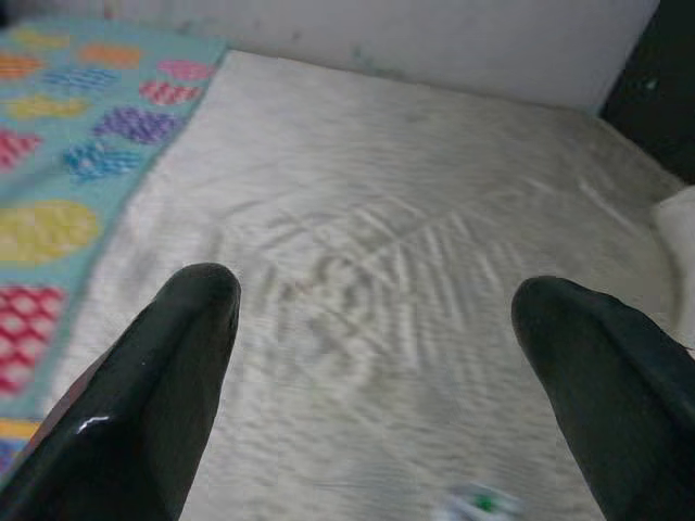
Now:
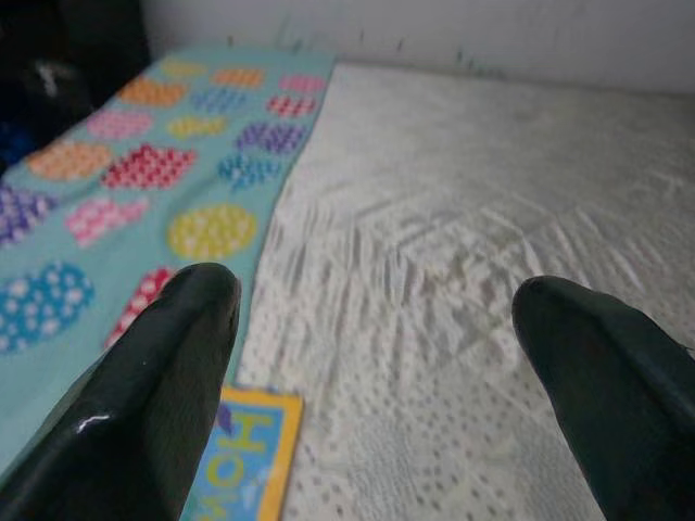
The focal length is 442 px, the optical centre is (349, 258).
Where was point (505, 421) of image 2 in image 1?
[345, 440]
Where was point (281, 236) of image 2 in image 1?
[129, 237]
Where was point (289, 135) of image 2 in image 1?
[160, 123]
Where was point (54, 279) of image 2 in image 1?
out of view
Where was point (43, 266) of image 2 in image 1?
out of view
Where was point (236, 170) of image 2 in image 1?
[86, 161]
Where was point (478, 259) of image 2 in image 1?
[344, 264]
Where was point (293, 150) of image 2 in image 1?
[162, 140]
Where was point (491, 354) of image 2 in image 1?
[342, 366]
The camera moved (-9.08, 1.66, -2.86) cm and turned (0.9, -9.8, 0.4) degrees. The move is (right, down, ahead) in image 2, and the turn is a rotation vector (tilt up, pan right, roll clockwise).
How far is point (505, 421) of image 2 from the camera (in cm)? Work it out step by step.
Same point in image 1: (345, 440)
Lens distortion: small
With the camera's turn undone = (345, 440) rotated by (-0.9, 9.8, -0.4) degrees = (423, 450)
Shift in x = 423 − 505 = -82 px
Pixels from centre = 423 − 349 = 74 px
Depth = (focal length × move right − pixels from centre × move ahead) / shift = (442 × (-9.08) − 74 × (-2.86)) / (-82) = (-4013.36 − (-211.64)) / (-82) = -3801.72 / (-82) = 46.4 cm
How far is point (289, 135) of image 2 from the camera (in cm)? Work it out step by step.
Same point in image 1: (160, 123)
Lens distortion: small
With the camera's turn undone = (160, 123) rotated by (-0.9, 9.8, -0.4) degrees = (244, 139)
Shift in x = 244 − 289 = -45 px
Pixels from centre = 244 − 349 = -105 px
Depth = (focal length × move right − pixels from centre × move ahead) / shift = (442 × (-9.08) − (-105) × (-2.86)) / (-45) = (-4013.36 − 300.3) / (-45) = -4313.66 / (-45) = 95.9 cm
